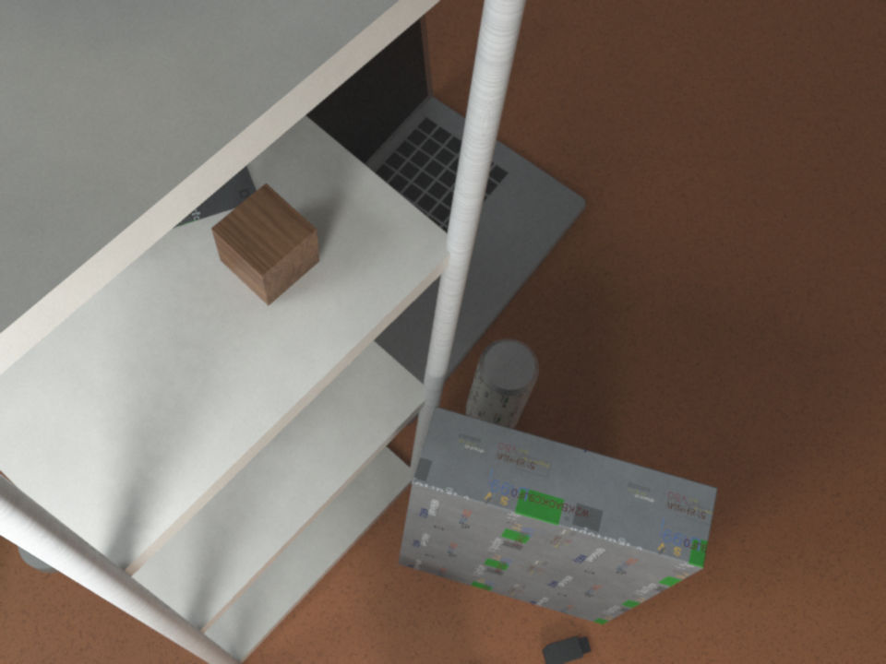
**Question:** depth check: the box located at (550, 520) beyond the block located at (267, 243)? Reply YES or NO.
**Answer:** YES

**Question:** What distance is the can located at (503, 383) from the camera at? Give it in mm. Reply in plain English.
**Answer:** Close to 910mm.

**Question:** In this picture, how far from the camera is the plug located at (566, 650)? Give it in mm. Reply in plain English.
**Answer:** Close to 949mm.

**Question:** Can you tell how far the point at (546, 425) is from the camera? Give it in mm. Reply in plain English.
**Answer:** Looks like 1039mm.

**Question:** how far the block located at (267, 243) from the plug located at (566, 650)
Give it in mm. Reply in plain English.
**Answer:** Close to 588mm.

**Question:** I want the one farther from the camera, the point at (541, 100) or the point at (554, 604). Reply in plain English.
**Answer:** The point at (541, 100) is further.

